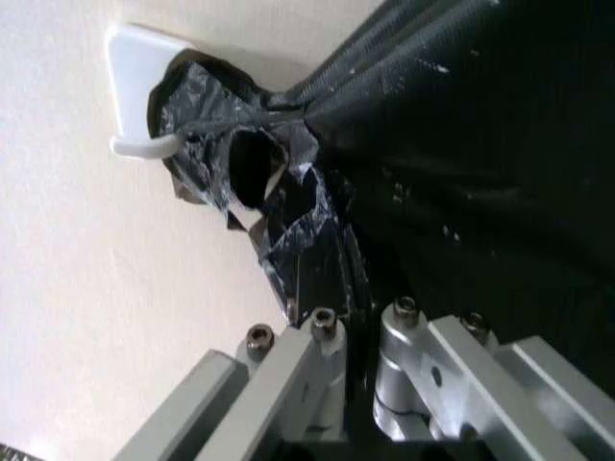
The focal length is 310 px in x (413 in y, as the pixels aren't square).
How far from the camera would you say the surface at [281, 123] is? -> 117 millimeters
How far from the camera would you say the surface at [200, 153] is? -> 128 millimeters
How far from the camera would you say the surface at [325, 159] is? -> 116 millimeters
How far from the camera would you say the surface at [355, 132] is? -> 113 millimeters
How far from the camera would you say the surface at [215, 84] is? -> 127 millimeters
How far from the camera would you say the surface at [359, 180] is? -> 120 millimeters
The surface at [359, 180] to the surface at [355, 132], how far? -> 14 millimeters
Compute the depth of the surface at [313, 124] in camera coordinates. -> 115 millimeters
